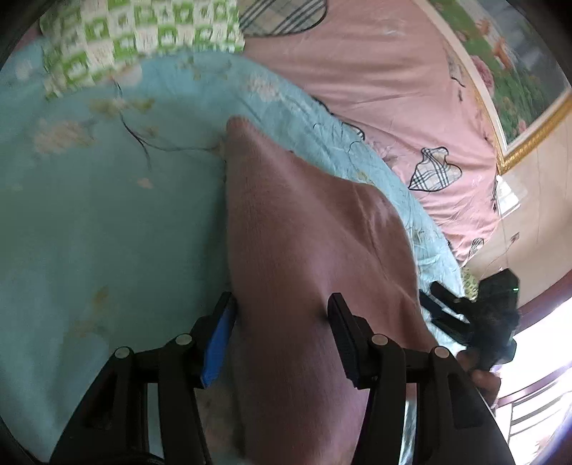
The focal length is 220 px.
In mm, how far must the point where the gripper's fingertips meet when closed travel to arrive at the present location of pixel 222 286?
52

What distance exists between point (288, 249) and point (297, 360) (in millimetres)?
60

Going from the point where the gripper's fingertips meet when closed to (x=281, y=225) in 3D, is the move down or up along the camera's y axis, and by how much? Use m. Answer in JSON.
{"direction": "up", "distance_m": 0.044}

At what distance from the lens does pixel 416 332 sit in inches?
6.12

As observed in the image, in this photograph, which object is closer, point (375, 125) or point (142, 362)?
point (142, 362)

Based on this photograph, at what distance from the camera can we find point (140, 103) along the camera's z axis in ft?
0.56

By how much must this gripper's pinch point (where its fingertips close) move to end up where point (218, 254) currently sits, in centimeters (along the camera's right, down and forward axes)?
(-5.0, -2.4, 3.8)

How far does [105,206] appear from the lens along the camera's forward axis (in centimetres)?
12.4

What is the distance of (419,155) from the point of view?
0.46 m

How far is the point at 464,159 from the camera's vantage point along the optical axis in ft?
1.49

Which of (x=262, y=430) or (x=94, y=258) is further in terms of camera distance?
(x=94, y=258)

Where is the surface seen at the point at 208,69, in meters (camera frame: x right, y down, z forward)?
(-0.108, -0.250, 0.238)

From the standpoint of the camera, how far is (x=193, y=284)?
0.479 ft

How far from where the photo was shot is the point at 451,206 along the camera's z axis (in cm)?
59.5

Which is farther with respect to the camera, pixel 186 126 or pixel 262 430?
pixel 186 126

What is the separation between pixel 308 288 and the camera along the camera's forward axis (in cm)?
11.4

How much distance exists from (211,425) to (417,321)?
0.602 feet

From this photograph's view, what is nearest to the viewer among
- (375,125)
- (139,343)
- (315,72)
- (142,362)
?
(142,362)

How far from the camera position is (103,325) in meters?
0.09

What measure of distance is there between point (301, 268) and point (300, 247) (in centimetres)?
1.5

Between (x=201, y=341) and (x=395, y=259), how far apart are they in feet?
0.67

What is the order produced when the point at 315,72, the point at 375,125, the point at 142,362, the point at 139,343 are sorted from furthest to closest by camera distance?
the point at 375,125, the point at 315,72, the point at 139,343, the point at 142,362

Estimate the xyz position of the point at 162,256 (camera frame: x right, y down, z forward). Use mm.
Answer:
(-85, 11, 140)

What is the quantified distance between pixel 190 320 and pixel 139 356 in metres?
0.07

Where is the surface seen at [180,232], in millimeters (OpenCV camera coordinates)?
(-78, -6, 157)

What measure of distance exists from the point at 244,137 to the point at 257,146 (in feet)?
0.06

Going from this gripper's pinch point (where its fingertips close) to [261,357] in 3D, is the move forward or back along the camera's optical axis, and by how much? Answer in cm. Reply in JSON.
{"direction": "back", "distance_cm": 3.5}
